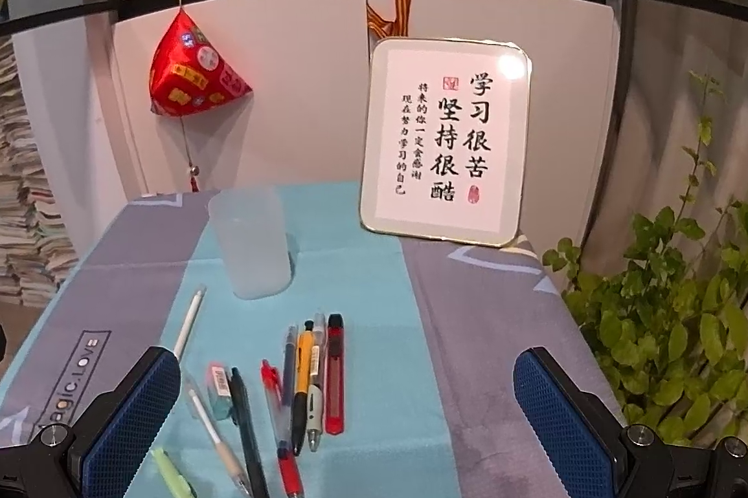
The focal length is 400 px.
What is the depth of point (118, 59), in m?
0.675
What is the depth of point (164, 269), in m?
0.443
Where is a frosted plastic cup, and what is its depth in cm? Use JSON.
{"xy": [252, 242], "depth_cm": 36.1}
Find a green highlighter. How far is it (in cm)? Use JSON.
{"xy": [179, 486], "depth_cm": 21.5}
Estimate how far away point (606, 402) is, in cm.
25.6
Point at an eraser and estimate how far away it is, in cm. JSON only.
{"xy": [221, 388], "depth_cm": 28.1}
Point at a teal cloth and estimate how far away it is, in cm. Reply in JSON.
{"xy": [377, 347], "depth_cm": 33.6}
